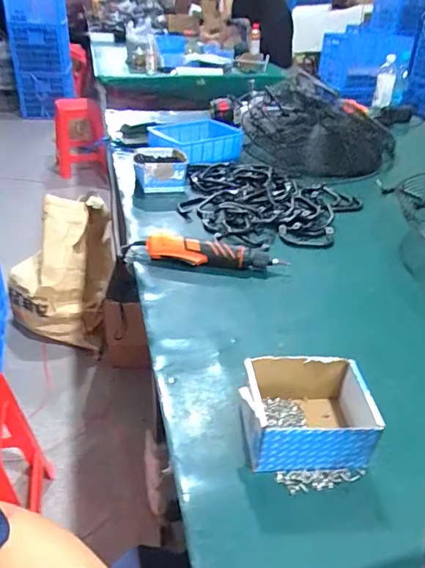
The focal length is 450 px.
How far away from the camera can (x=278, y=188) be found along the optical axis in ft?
3.403

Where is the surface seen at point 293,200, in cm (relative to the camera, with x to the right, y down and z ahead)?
(17.8, -18.3, 99.6)

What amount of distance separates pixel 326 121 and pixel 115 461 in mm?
1131

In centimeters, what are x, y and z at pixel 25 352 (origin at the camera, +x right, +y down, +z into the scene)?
(-67.0, 24.5, 162.3)

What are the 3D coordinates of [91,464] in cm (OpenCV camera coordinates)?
(-34.7, 51.8, 130.7)

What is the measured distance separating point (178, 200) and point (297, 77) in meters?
0.537

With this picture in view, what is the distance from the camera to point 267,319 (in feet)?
2.349

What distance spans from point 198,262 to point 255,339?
206 millimetres

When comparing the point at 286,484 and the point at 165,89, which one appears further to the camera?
the point at 165,89

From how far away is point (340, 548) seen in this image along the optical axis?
43.4cm

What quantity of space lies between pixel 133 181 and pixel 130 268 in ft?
1.888

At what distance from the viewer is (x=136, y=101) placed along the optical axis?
2.741 metres

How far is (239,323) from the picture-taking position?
70.9 centimetres

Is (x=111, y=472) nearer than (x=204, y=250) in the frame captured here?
No

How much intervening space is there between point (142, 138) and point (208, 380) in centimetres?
92.2

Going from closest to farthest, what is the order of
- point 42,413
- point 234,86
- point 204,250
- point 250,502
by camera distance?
point 250,502 → point 204,250 → point 42,413 → point 234,86

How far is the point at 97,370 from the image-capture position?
5.197ft

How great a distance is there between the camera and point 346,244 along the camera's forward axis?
923 millimetres

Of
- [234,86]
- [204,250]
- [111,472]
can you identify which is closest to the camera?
[204,250]

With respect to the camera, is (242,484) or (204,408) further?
(204,408)

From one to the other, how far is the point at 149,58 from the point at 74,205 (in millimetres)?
983

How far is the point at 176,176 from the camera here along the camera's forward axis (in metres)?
1.068

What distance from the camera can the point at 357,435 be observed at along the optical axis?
1.541 ft
